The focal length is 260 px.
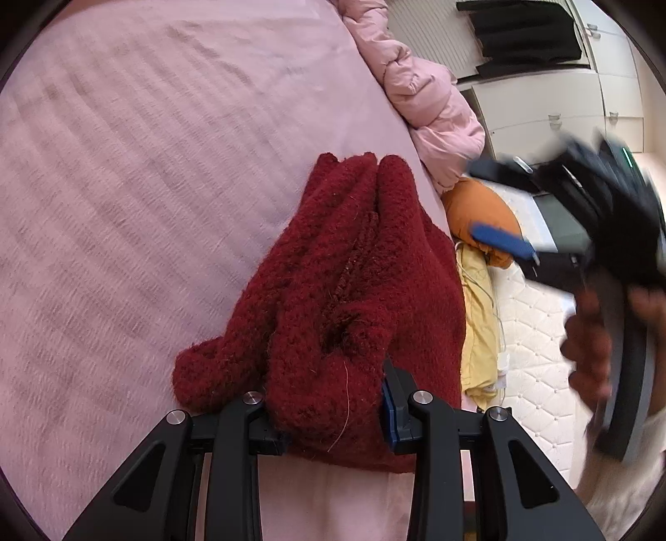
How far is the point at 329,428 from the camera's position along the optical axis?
73mm

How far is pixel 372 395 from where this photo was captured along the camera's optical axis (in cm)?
7.9

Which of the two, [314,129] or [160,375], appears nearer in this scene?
[160,375]

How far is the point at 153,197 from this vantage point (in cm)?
8.6

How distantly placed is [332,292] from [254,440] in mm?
66

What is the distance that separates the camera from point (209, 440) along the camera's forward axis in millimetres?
62

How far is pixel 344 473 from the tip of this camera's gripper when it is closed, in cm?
10.9

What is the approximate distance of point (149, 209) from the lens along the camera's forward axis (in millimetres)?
84

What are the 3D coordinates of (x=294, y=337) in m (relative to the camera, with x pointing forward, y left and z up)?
(0.088, 0.013, -0.019)

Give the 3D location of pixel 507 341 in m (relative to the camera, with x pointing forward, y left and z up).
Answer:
(0.887, -0.742, -0.248)

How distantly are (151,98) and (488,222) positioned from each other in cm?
91.4

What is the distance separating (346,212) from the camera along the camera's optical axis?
13.0 cm

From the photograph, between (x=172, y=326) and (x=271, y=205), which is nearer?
(x=172, y=326)

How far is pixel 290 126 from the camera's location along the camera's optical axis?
0.177 m

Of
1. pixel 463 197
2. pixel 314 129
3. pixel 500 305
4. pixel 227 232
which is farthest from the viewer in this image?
pixel 500 305

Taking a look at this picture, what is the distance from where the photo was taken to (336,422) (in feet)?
0.242

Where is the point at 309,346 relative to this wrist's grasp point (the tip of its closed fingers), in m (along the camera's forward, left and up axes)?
(-0.042, 0.008, 0.012)

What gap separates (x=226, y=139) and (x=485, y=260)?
976 mm

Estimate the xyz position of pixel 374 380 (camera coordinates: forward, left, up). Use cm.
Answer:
(8.3, -1.4, -3.3)

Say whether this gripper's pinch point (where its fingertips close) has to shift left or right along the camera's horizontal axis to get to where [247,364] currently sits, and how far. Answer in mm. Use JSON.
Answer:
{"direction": "left", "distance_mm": 30}

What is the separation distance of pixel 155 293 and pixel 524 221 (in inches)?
62.91

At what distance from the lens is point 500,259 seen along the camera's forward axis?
79.5cm

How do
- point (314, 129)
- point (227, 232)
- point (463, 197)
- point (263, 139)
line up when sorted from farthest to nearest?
point (463, 197), point (314, 129), point (263, 139), point (227, 232)

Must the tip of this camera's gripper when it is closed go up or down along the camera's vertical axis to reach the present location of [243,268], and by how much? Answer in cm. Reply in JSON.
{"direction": "up", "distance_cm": 4.3}

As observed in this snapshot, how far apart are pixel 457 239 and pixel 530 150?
1.171 metres

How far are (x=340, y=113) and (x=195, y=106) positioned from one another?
212 mm

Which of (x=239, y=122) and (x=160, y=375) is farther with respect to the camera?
(x=239, y=122)
